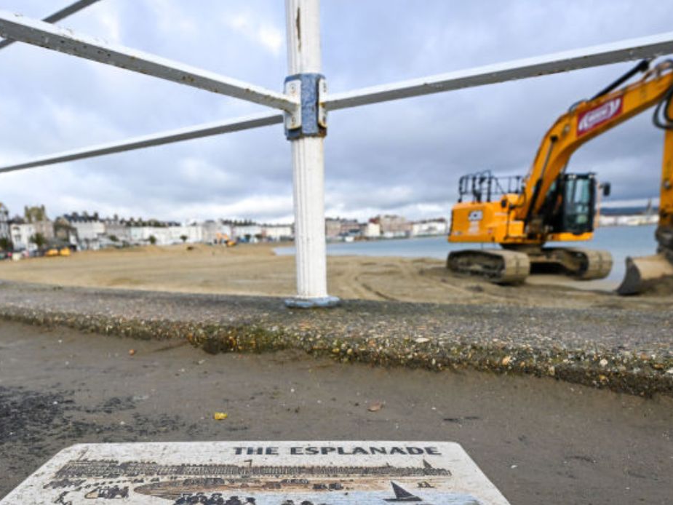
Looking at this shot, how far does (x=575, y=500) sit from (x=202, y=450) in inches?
45.0

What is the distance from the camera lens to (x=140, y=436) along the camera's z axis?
1.33 meters

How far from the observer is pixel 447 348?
1.90 m

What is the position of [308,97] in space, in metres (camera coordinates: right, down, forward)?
(-0.20, -1.07, 2.45)

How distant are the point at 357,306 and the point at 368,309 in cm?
13

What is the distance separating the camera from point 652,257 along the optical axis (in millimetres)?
7972

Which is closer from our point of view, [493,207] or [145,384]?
[145,384]

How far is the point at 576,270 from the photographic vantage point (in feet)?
35.6

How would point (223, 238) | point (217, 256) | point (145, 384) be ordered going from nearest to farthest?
1. point (145, 384)
2. point (217, 256)
3. point (223, 238)

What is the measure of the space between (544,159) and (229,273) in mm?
11976

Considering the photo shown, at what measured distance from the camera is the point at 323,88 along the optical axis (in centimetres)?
251

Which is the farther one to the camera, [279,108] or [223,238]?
[223,238]

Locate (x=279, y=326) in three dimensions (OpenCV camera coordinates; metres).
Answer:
(-0.37, 0.47, 2.29)

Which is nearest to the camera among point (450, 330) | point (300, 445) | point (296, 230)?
point (300, 445)

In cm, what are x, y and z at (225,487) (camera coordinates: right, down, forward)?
(-32, 67, 101)

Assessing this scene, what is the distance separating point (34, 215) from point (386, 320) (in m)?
91.5

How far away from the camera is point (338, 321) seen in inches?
94.3

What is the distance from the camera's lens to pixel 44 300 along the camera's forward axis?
3366mm

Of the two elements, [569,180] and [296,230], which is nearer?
[296,230]

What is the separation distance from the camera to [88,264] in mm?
22828

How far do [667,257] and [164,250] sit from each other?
134 ft

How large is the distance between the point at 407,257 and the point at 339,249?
34.1m

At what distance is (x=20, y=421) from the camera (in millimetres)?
1402
